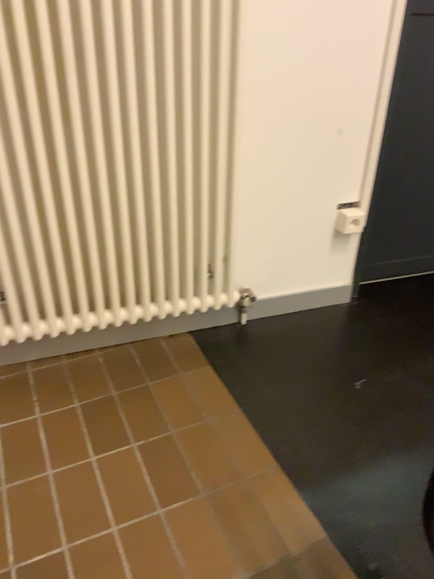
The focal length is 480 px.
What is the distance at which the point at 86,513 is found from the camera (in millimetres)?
1069

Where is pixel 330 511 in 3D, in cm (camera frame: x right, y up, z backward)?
(25, -50, -109)

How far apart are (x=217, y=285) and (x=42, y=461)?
27.6 inches

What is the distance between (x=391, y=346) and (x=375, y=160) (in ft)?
2.03

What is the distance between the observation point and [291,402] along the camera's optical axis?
1.39 m

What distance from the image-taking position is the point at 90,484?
1.13 metres

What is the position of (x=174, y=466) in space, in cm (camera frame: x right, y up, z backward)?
(-11, -44, -119)

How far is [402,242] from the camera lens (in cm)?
197

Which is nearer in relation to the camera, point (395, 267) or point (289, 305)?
point (289, 305)

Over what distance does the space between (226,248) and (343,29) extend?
2.30ft

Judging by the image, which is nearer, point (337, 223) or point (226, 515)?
point (226, 515)

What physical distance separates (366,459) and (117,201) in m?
0.93

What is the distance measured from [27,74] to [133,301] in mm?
678

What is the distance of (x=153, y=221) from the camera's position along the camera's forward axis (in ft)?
4.61

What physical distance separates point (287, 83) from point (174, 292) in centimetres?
70

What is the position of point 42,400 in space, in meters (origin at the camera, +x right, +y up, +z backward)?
(-0.50, -0.32, -1.37)

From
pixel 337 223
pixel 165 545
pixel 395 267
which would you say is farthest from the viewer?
pixel 395 267

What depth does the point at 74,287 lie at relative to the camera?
4.64 feet

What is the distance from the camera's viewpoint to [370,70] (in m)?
1.44

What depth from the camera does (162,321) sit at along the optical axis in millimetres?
1609

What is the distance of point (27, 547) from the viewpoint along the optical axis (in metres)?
1.00

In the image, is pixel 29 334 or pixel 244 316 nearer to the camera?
pixel 29 334

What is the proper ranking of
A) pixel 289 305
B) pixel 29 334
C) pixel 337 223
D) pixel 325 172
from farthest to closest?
pixel 289 305, pixel 337 223, pixel 325 172, pixel 29 334
